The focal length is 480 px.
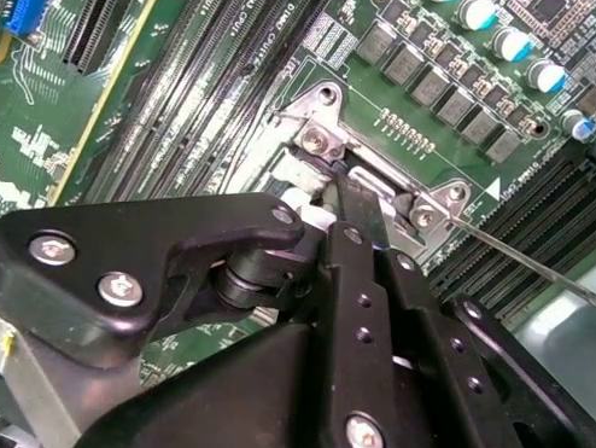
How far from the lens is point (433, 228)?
0.545ft

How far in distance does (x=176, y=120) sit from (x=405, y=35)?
0.251 ft

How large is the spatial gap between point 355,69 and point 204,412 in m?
0.115

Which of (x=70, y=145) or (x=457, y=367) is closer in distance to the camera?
(x=457, y=367)

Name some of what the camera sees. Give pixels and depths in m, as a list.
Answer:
- thin lever (551, 275): 0.173 m

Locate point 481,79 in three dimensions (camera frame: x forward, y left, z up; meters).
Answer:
(0.147, -0.057, 0.045)

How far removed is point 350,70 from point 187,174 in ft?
0.213

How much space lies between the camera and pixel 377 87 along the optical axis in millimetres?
150

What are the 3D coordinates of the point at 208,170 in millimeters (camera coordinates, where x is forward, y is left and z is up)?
(166, 31, 18)

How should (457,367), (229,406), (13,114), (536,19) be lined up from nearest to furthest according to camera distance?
(229,406) < (457,367) < (536,19) < (13,114)

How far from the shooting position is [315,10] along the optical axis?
140 millimetres

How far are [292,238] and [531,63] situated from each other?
93 millimetres

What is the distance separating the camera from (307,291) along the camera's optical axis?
0.116 meters

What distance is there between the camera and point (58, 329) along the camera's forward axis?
69mm

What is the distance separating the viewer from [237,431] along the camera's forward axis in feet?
0.212

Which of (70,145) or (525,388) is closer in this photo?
(525,388)

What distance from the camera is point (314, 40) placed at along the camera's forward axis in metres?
0.144

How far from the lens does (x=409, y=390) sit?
3.48 inches
